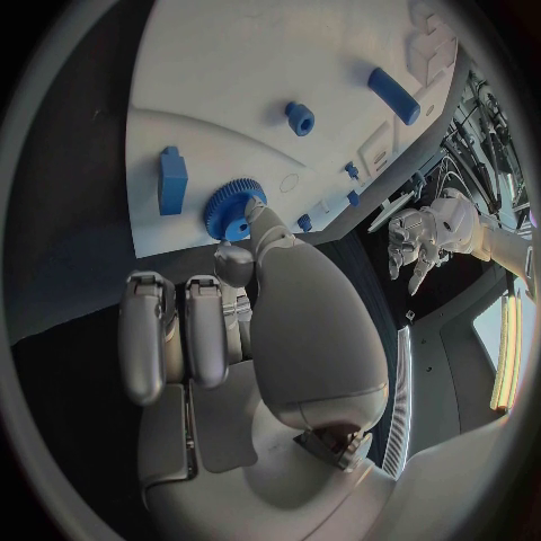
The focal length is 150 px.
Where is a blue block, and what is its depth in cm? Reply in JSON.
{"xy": [171, 182], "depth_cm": 5.7}
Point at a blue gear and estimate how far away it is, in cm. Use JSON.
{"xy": [230, 210], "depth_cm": 11.6}
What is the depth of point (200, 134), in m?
0.066
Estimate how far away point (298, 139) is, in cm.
9.0
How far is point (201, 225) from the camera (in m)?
0.136
